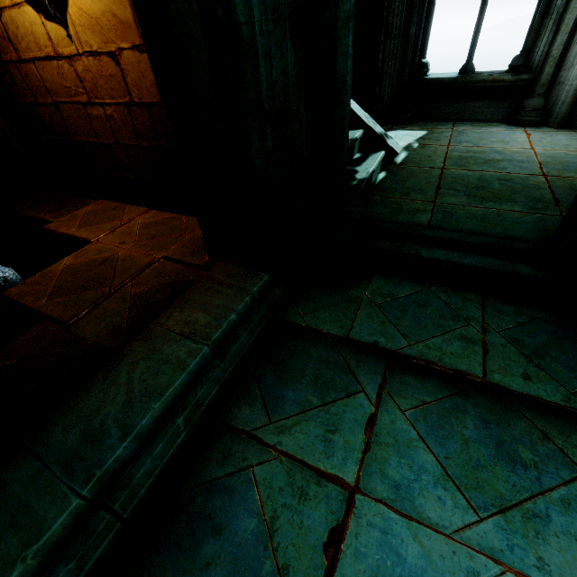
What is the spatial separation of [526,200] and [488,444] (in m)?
2.71

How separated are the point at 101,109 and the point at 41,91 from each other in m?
0.88

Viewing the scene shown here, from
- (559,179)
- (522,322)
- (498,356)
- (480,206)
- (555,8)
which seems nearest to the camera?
(498,356)

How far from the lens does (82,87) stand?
9.50 feet

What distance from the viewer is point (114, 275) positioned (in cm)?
253

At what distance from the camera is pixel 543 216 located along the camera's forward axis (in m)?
2.71

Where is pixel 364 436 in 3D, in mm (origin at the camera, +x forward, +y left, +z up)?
(1459, -385, -750)

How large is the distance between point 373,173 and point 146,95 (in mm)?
2518

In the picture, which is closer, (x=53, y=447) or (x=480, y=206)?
(x=53, y=447)

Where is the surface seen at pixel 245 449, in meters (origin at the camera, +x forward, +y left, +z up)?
(1.48, 0.22, -0.83)

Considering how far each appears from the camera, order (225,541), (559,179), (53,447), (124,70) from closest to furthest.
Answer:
(225,541)
(53,447)
(124,70)
(559,179)

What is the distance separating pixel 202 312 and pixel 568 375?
2.20m

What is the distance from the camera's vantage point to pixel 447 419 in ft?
4.99

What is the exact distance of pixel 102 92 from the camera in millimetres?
2822

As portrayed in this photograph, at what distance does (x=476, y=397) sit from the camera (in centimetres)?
160

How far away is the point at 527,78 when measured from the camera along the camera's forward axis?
4898 millimetres

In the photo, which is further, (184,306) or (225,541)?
(184,306)

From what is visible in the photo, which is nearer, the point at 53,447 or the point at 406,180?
the point at 53,447

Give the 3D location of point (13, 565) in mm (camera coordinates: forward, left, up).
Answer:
(1023, 974, -983)

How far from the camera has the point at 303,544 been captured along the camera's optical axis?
1.19 metres

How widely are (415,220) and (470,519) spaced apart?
2.35 m

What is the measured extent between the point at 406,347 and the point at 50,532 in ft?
6.15

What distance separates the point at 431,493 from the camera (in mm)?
1284
